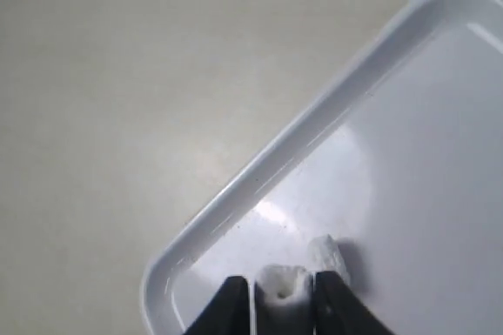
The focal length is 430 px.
Give the vertical distance between the gripper's pointing direction and the tray near <452, 157> in the hand-mounted camera view. In cm, please. Use a full sentence. -> On the wrist cam picture, the tray near <452, 157> is away from where the fingers aim, vertically, by 2.2 cm up.
Which way, and how far, should the hand shift sideways to be centered on the tray near <452, 157>? In cm, please. Use a full sentence. -> The side offset from the fingertips to the tray near <452, 157> works out to 7.6 cm right.
At what distance from the camera does the tray near <452, 157> appear? In cm, please. Use a full sentence. -> The tray near <452, 157> sits 18.7 cm from the camera.
